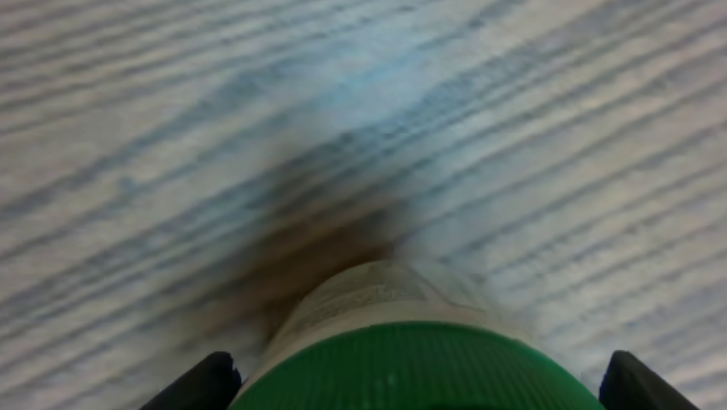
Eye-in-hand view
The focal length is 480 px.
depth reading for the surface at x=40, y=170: 12 centimetres
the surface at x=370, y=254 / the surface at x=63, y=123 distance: 8 centimetres
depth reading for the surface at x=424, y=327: 7 centimetres
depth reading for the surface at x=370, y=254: 13 centimetres
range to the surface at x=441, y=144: 13 centimetres
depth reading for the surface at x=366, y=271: 12 centimetres
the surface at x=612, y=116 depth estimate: 13 centimetres
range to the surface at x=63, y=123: 12 centimetres
